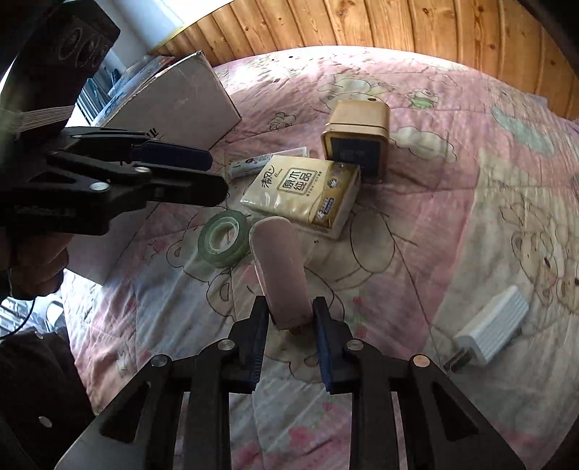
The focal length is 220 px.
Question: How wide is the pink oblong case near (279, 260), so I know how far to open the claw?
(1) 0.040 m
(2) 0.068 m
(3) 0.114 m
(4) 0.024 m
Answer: (4) 0.024 m

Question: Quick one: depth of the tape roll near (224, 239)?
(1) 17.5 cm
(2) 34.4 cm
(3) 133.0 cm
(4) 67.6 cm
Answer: (1) 17.5 cm

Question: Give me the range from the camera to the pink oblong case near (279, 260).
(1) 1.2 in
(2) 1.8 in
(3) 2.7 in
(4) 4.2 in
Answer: (4) 4.2 in

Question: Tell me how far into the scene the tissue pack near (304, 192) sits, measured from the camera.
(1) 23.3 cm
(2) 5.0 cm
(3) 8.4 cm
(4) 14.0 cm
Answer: (4) 14.0 cm

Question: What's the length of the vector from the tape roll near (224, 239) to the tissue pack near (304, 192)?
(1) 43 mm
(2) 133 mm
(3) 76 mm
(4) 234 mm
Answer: (3) 76 mm

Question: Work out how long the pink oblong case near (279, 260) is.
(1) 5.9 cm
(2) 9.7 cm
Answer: (1) 5.9 cm

